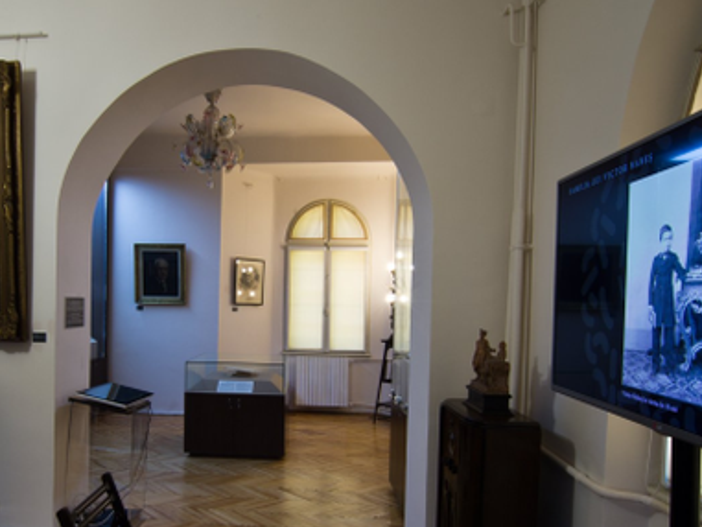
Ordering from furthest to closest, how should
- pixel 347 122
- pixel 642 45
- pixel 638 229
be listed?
pixel 347 122 > pixel 642 45 > pixel 638 229

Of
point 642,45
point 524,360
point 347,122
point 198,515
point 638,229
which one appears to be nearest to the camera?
point 638,229

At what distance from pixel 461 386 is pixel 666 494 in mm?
1322

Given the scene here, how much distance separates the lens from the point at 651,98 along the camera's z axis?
263cm

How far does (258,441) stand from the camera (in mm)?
6030

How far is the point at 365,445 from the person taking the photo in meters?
7.05

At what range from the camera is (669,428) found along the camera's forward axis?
1.42 m

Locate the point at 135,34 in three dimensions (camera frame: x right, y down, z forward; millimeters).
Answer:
(-1498, -1560, 3871)

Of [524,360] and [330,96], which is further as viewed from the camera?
[330,96]

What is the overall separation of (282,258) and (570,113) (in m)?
6.70

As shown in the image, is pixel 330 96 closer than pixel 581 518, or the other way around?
pixel 581 518

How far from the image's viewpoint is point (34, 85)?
12.5 feet

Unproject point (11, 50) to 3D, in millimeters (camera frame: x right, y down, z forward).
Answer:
(-2402, -1495, 3847)

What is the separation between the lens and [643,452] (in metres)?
2.52

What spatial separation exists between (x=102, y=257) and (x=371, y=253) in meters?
4.34

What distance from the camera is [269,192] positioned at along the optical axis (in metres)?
9.37

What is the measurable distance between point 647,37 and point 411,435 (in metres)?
2.62

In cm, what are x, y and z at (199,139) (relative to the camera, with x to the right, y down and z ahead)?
(-162, -129, 590)

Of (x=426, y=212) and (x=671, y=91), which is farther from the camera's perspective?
(x=426, y=212)

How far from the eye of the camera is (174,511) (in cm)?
427

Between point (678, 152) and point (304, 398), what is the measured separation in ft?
26.6

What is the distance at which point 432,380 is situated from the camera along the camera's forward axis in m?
3.55

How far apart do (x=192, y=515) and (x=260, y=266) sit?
5263 millimetres
